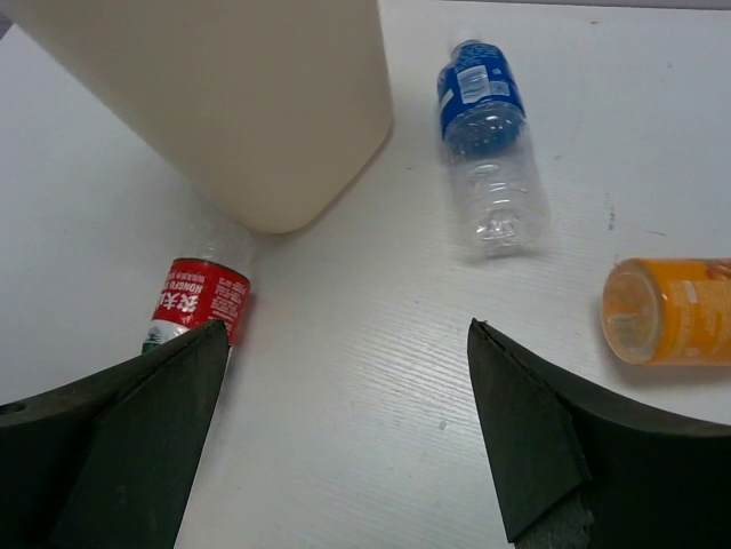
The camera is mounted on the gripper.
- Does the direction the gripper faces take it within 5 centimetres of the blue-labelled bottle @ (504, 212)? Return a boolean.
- false
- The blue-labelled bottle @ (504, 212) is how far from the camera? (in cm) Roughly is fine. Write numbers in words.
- thirty centimetres
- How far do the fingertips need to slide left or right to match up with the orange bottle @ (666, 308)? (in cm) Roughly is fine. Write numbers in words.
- right by sixteen centimetres
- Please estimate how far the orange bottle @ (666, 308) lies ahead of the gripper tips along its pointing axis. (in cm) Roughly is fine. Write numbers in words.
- six centimetres
